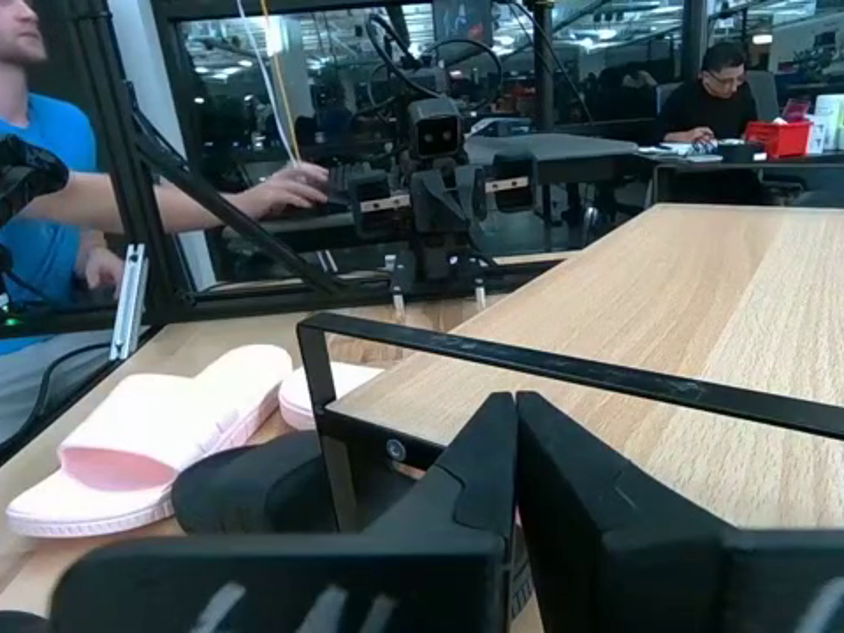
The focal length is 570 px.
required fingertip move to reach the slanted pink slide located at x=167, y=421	Left: 22 cm; down: 15 cm; forward: 25 cm
